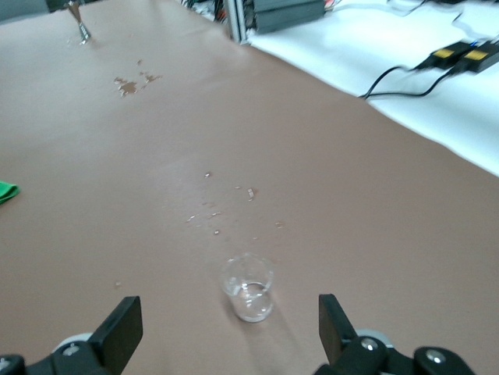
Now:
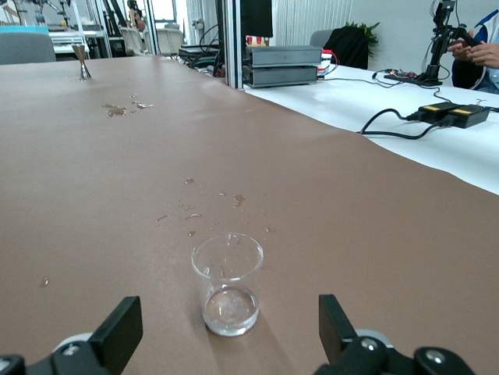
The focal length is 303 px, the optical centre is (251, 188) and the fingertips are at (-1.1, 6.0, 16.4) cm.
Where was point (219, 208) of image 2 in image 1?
[237, 204]
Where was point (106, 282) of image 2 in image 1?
[158, 282]
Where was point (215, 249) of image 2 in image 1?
[237, 246]
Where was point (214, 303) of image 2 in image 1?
[239, 300]
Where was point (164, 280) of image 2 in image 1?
[201, 279]
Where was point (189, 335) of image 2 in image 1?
[223, 324]
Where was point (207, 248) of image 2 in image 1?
[231, 246]
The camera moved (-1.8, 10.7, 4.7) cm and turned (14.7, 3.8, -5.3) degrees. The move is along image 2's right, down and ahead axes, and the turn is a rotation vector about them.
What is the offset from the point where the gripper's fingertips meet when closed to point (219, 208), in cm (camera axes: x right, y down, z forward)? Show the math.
Match in image 1: (237, 204)
Lens distortion: small
Without the rotation = (237, 204) rotated by (-14.7, -3.8, 5.3) degrees = (210, 283)
Parallax in y = 283 − 208 = 75 px
Pixels from centre = 283 − 188 = 95 px
Depth = (focal length × move down − pixels from centre × move ahead) / parallax = (303 × 10.7 − 95 × 4.7) / 75 = (3242.1 − 446.5) / 75 = 2795.6 / 75 = 37.3 cm
Right of the camera = (x − centre x) × depth / focal length = (219 − 251) × 37.3 / 303 = -3.9 cm
Down from the camera = (y − centre y) × depth / focal length = (208 − 188) × 37.3 / 303 = 2.5 cm
From the fingertips = (right, down, depth) − fingertips = (-3.9, 2.5, 37.3) − (-1.1, 6.0, 16.4) = (-2.8, -3.5, 20.9) cm
Would the fingertips close on that exact spot? no
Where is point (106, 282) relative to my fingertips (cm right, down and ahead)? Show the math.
Match in image 1: (158, 282)
Lens distortion: small
Without the rotation = (158, 282) rotated by (-14.7, -3.8, 5.3) degrees = (109, 369)
Parallax in y = 369 − 282 = 87 px
Pixels from centre = 369 − 188 = 181 px
Depth = (focal length × move down − pixels from centre × move ahead) / parallax = (303 × 10.7 − 181 × 4.7) / 87 = (3242.1 − 850.7) / 87 = 2391.4 / 87 = 27.5 cm
Right of the camera ≈ -13.3 cm
Down from the camera ≈ 8.6 cm
From the fingertips = (right, down, depth) − fingertips = (-13.3, 8.6, 27.5) − (-1.1, 6.0, 16.4) = (-12.2, 2.6, 11.1) cm
Would the fingertips close on that exact spot? no
